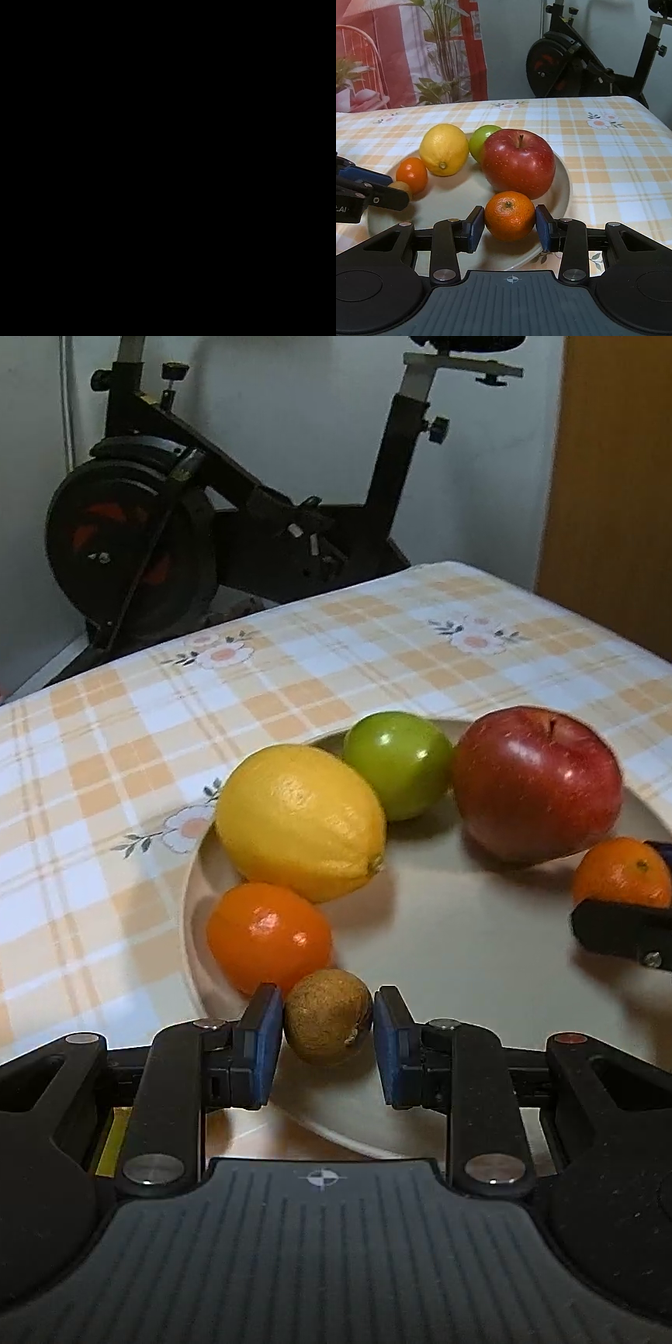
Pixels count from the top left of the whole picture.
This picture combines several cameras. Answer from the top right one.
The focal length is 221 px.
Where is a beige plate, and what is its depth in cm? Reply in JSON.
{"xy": [561, 185], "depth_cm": 19.1}
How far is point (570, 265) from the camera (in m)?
0.063
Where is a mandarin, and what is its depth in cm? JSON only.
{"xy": [509, 215], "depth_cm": 12.9}
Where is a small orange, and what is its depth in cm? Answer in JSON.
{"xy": [411, 171], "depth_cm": 21.3}
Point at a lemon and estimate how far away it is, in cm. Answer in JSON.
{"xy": [444, 149], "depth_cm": 21.5}
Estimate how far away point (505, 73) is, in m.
1.487
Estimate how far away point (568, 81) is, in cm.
119.8
